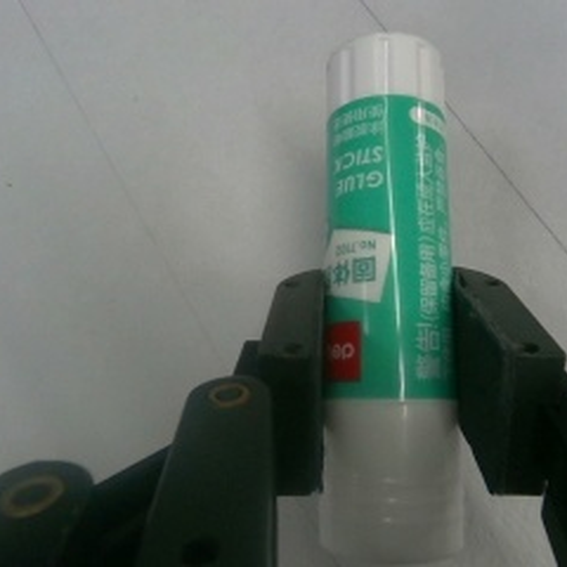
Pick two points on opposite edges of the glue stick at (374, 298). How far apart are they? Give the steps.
True size ~ 1.9 cm
Edge pixels: (327, 298), (447, 298)
Size in pixels = 447 - 327 = 120 px
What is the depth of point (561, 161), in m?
0.143
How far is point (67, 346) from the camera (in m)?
0.137
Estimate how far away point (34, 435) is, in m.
0.131
